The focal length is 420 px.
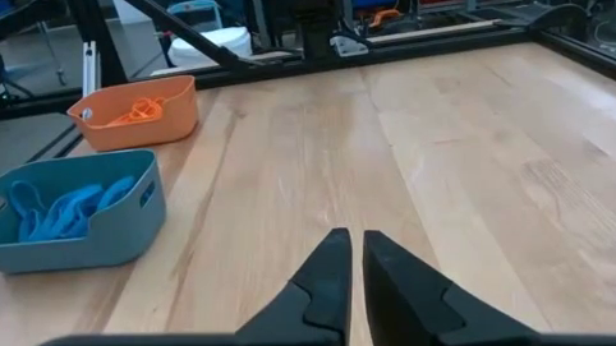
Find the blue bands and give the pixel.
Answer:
(55, 210)

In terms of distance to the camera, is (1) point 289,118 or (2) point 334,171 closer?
(2) point 334,171

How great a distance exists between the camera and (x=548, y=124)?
0.436 m

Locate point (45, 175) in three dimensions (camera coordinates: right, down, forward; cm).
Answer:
(-24.8, 0.2, 39.5)

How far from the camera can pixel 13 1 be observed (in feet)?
2.412

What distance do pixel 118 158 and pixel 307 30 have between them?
40.9 centimetres

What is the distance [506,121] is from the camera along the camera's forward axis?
1.489 feet

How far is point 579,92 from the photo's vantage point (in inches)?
19.39

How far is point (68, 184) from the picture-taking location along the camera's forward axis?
0.396m

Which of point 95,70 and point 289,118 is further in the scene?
point 95,70

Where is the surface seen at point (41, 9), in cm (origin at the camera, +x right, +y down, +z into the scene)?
(-47.2, -29.0, 74.2)

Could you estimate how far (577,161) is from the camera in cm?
37.0

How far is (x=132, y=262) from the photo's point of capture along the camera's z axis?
0.343 metres

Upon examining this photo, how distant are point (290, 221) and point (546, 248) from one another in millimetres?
196

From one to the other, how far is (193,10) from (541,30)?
92.73 inches

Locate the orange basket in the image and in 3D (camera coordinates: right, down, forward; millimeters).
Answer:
(145, 127), at (-204, -58, 525)

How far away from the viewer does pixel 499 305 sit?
25.0cm

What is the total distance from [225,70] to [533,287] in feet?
2.004

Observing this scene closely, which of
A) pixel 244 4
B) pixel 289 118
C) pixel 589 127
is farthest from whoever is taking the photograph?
pixel 244 4

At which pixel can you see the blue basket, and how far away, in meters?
(74,240), 0.314 meters
